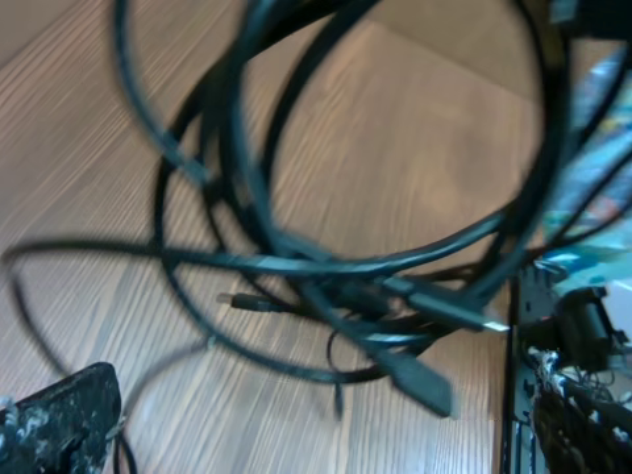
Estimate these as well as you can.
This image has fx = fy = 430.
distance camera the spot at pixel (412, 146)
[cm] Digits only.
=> 69.6
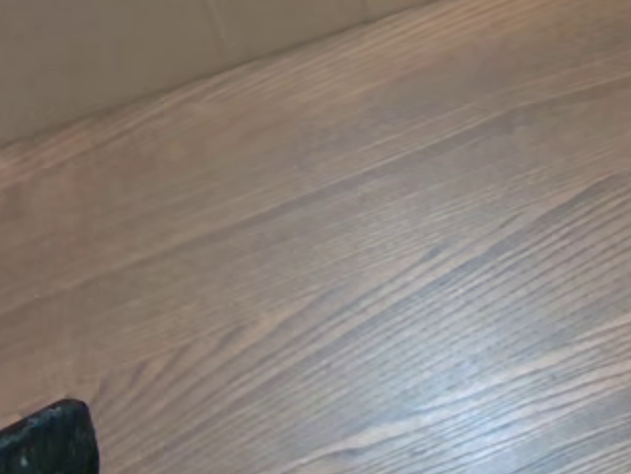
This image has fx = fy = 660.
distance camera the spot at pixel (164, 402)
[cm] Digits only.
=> 56.1
